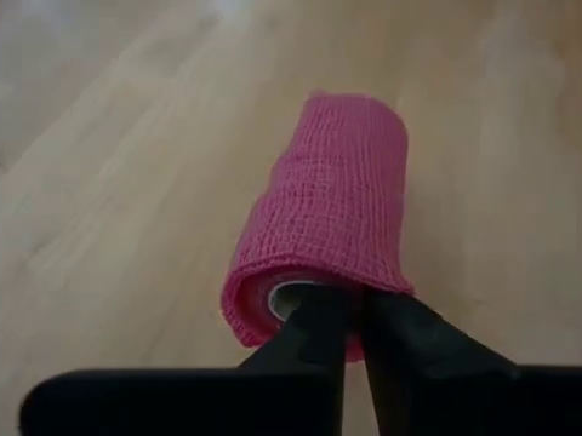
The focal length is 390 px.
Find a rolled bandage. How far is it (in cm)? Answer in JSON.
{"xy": [327, 218], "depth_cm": 9.8}
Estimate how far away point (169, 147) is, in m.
0.199
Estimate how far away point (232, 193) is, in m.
0.182
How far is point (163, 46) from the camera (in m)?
0.248
